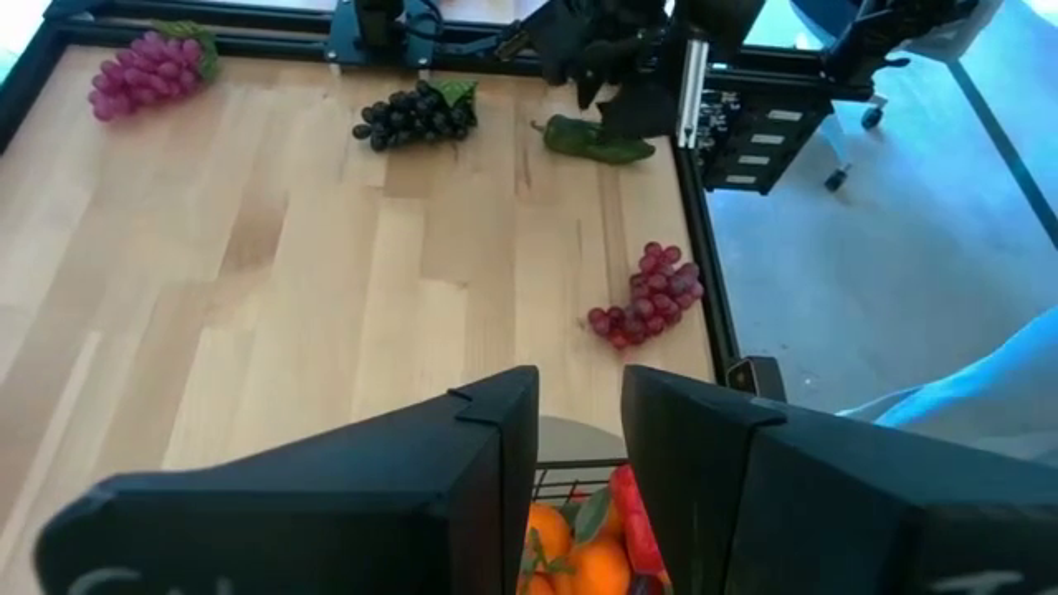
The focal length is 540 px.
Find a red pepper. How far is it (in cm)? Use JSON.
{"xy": [645, 561], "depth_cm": 31.1}
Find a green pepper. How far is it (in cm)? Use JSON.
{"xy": [574, 138], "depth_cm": 63.4}
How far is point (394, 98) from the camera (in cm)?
58.9
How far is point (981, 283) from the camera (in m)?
1.938
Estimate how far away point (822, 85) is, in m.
0.751
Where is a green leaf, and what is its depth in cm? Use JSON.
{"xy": [592, 511], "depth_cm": 33.9}
